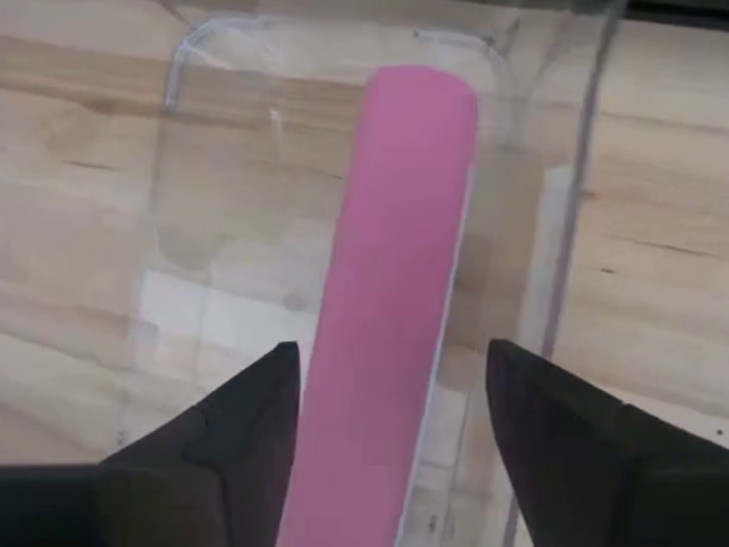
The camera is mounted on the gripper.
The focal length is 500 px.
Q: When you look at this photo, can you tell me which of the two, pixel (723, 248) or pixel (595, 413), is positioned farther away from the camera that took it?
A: Pixel (723, 248)
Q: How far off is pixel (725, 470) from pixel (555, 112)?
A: Approx. 155 millimetres
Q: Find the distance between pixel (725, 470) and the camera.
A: Approx. 57 millimetres
